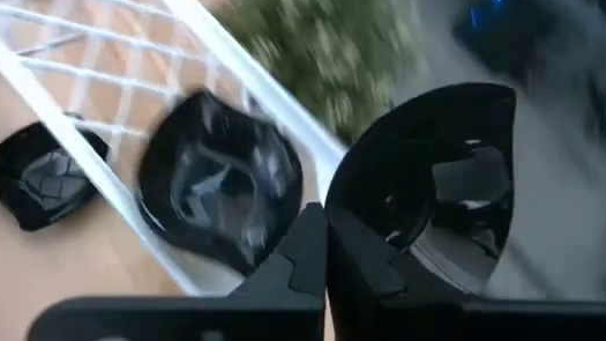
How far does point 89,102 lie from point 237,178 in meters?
0.259

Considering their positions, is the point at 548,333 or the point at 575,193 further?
the point at 575,193

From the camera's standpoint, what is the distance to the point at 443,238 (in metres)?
0.135

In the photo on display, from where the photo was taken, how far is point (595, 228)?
7.121 feet

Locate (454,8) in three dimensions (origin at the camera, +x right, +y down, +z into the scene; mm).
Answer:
(935, -1003, 2345)

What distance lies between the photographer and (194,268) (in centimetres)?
18.7

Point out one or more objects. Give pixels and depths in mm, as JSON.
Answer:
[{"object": "small black plate", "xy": [439, 208], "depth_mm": 133}]

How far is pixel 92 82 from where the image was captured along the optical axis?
375mm

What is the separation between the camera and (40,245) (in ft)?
0.941

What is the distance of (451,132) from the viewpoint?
130mm

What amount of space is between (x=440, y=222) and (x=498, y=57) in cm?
265.9

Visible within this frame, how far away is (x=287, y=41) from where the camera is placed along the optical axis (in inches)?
11.09

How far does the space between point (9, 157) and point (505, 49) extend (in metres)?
2.667

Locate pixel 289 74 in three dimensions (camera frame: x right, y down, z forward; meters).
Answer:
(-0.011, -0.074, 0.290)

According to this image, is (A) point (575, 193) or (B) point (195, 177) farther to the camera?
(A) point (575, 193)

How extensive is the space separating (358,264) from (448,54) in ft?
8.435

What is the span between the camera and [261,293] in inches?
2.35

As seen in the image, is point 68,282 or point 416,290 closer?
point 416,290
